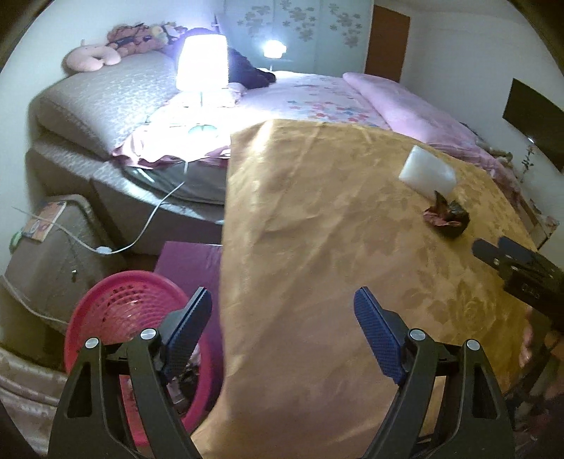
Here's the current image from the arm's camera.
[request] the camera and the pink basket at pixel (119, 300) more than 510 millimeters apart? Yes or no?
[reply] No
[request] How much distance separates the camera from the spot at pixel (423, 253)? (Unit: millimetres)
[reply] Roughly 191 millimeters.
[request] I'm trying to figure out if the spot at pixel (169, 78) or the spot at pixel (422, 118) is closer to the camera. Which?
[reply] The spot at pixel (422, 118) is nearer.
